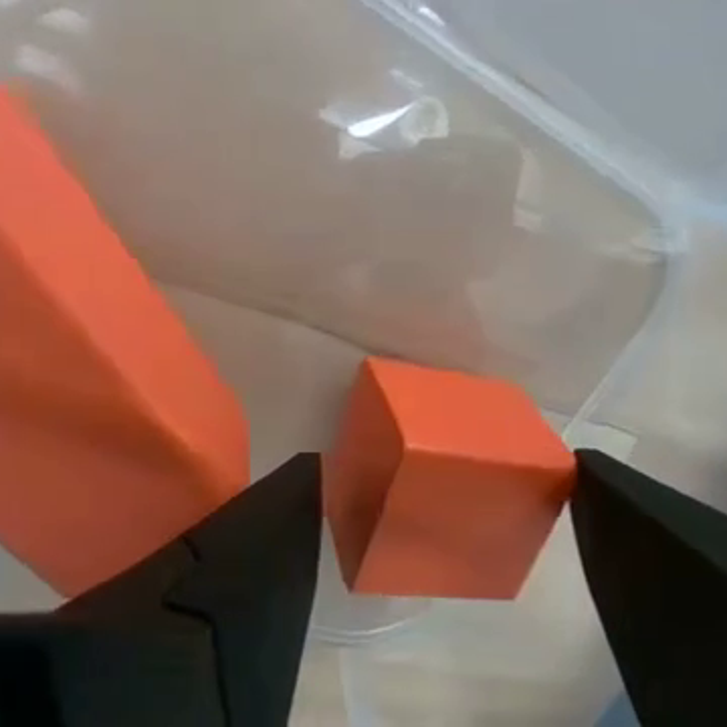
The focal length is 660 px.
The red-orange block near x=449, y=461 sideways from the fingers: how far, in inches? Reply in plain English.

Roughly 0.1 in to the left for the red-orange block near x=449, y=461.

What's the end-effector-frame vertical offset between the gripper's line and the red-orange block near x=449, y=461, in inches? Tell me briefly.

0.3 in up.

